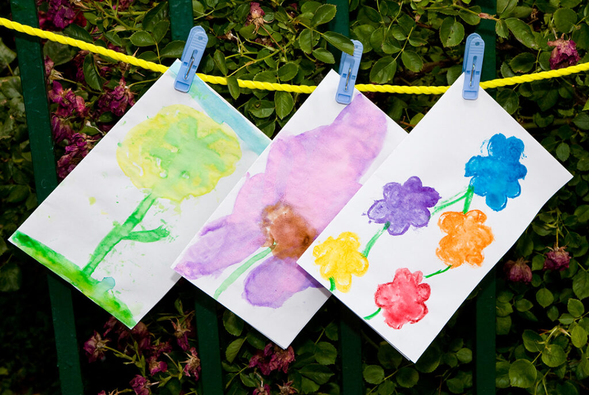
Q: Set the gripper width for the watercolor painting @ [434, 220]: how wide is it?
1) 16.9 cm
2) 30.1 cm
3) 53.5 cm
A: 1)
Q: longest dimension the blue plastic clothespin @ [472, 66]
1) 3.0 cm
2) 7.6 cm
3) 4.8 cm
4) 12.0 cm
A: 2)
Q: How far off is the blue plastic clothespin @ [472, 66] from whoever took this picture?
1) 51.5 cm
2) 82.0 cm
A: 2)
